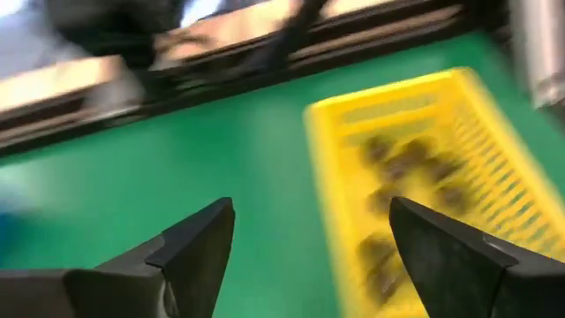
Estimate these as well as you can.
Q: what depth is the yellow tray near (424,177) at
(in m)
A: 0.218 metres
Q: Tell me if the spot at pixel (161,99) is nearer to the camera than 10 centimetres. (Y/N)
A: N
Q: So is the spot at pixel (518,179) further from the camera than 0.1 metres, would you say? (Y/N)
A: Y
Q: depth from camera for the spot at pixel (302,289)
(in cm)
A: 19.5 centimetres
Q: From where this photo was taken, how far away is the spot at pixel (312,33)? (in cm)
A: 32.9 centimetres
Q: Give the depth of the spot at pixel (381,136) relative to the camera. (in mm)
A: 237 millimetres
